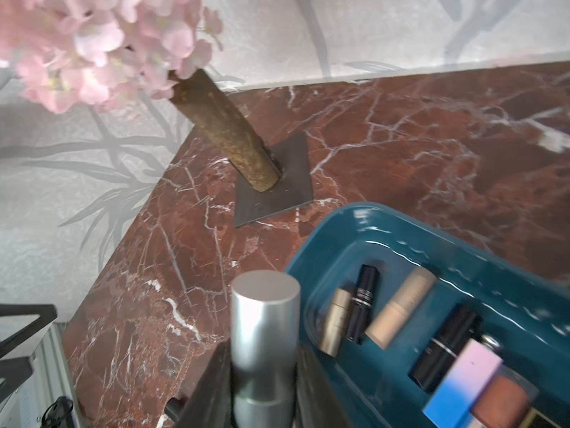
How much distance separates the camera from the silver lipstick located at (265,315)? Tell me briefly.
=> The estimated depth of the silver lipstick located at (265,315) from the camera is 7.0 centimeters.
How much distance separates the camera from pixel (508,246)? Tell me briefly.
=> The estimated depth of pixel (508,246) from the camera is 24.8 centimeters.
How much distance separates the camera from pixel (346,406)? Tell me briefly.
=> The estimated depth of pixel (346,406) from the camera is 21.9 centimeters.
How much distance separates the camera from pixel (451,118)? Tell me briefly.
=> The estimated depth of pixel (451,118) from the camera is 33.0 centimeters.
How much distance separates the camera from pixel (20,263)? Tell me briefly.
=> The estimated depth of pixel (20,263) from the camera is 47.9 centimeters.
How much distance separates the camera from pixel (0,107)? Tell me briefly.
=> The estimated depth of pixel (0,107) from the camera is 40.9 centimeters.
